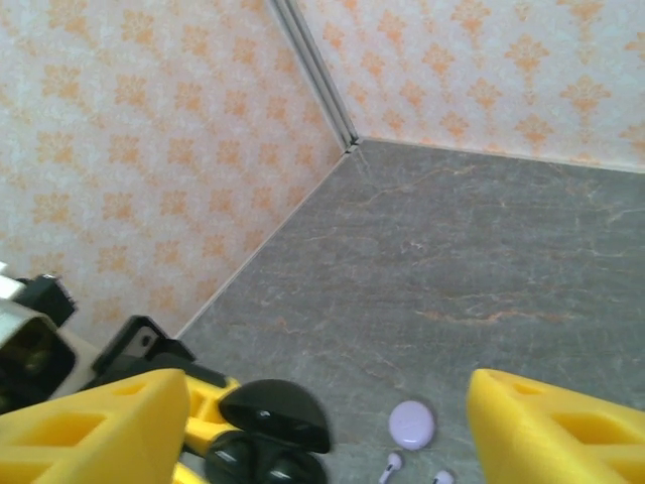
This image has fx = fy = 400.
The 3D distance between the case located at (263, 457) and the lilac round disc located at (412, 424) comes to 322 mm.
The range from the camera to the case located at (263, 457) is 140 mm.
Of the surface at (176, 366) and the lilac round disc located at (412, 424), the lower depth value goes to the surface at (176, 366).
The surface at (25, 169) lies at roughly 570 mm from the camera.
